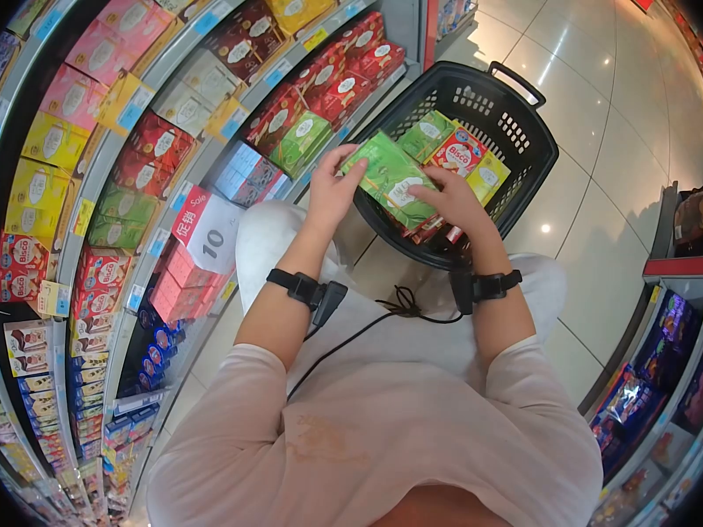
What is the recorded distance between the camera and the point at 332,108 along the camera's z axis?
773 mm

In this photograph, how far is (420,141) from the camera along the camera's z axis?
0.63 m

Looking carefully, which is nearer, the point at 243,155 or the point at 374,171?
the point at 374,171

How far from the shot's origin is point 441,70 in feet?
1.72

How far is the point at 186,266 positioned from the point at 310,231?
1.773 ft

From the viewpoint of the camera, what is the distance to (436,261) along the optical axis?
0.51 m

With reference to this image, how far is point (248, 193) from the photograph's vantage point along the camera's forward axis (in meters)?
0.72

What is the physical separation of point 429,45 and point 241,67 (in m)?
0.67

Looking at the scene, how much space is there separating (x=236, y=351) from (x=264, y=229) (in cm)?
18.8

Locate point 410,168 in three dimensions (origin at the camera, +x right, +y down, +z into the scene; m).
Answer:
(0.085, -0.138, 0.371)

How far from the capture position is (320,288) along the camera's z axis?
0.39 metres

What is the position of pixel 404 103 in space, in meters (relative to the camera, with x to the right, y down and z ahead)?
(0.125, -0.375, 0.549)

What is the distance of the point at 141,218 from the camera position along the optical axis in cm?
52.2

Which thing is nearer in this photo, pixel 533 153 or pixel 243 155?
pixel 533 153

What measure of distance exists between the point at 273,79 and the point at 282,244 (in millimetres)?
455

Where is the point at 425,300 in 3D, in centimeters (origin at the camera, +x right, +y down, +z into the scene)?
(22.4, 11.4, 79.4)

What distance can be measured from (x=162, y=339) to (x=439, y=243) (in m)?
1.11

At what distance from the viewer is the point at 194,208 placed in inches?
23.85

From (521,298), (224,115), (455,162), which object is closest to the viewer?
(521,298)

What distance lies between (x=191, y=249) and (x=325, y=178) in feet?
1.62

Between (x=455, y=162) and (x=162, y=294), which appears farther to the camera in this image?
(x=162, y=294)

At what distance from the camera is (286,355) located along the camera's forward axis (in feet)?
1.16

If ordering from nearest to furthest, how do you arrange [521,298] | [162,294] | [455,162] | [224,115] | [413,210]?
1. [521,298]
2. [413,210]
3. [224,115]
4. [455,162]
5. [162,294]
